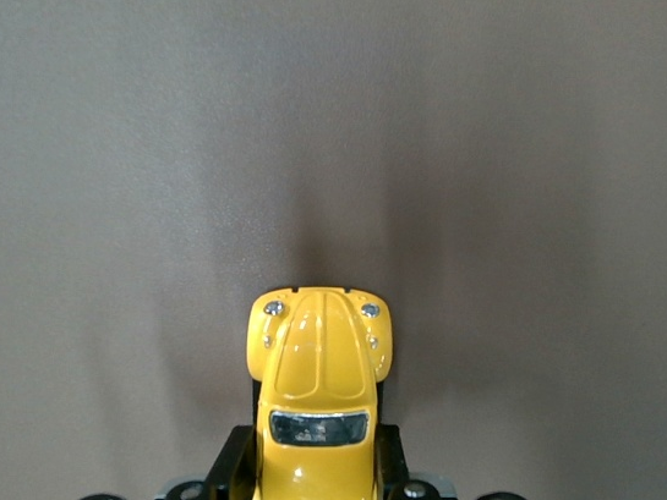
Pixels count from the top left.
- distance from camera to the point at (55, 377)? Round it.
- 6 in
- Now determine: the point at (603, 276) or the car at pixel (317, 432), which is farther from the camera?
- the point at (603, 276)
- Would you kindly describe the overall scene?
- A glossy yellow toy car with silver headlights and a dark windscreen is positioned between black gripper jaws at the bottom of the view. The rest of the scene is a smooth, plain grey surface marked by soft shadows and faint reflections.
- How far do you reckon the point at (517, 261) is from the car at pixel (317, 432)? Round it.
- 3 in
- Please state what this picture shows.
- The picture shows a yellow toy car held between the black jaws of a gripper, with a plain grey surface beyond it.
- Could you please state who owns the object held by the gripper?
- The photograph does not reveal who the owner is.
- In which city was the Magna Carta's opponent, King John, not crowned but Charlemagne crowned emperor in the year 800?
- Charlemagne was crowned emperor in Rome.
